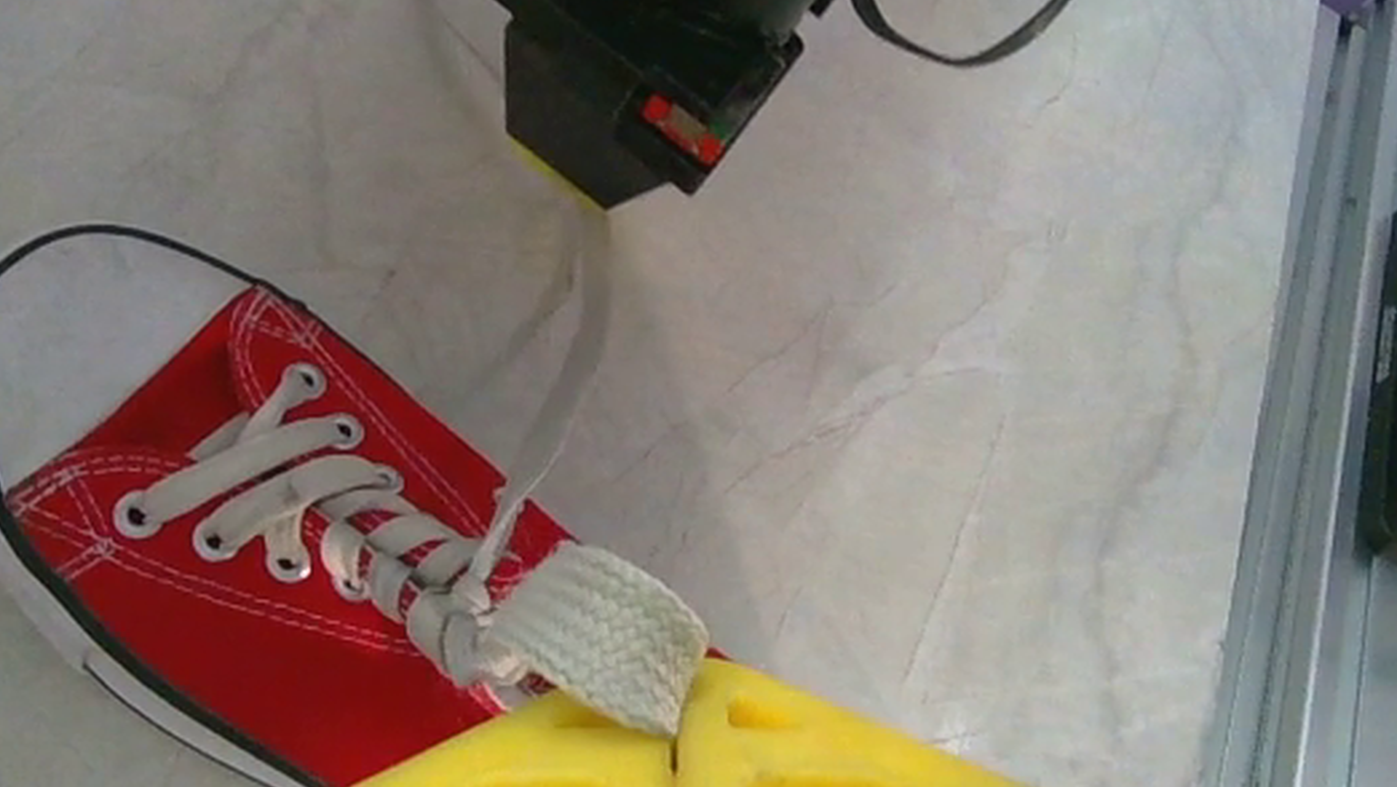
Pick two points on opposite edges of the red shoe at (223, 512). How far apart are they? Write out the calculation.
Real size ~ 8.8 cm
Edges: (94, 677), (352, 349)
Apparent size = sqrt((352 - 94)**2 + (677 - 349)**2) = 417 px
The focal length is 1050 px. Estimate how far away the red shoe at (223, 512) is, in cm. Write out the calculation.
Depth = focal length * real size / apparent size = 1050 * 8.8 / 417 = 22.2 cm
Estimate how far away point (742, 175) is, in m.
0.371
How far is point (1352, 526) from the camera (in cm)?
37.4
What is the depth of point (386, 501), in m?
0.221
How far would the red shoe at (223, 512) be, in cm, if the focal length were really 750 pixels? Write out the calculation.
Depth = focal length * real size / apparent size = 750 * 8.8 / 417 = 15.8 cm
